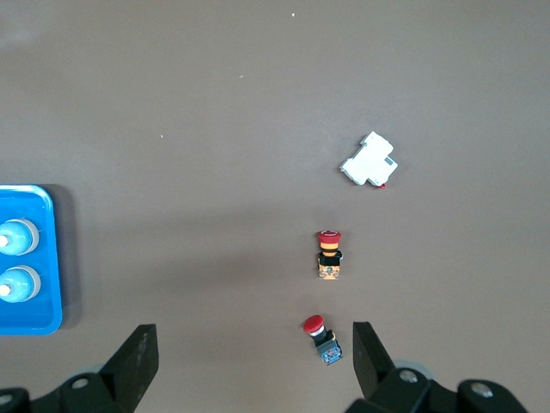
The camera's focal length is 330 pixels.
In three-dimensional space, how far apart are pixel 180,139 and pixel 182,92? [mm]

78 millimeters

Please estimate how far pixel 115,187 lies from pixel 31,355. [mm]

361 millimeters

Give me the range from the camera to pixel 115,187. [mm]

574 millimeters

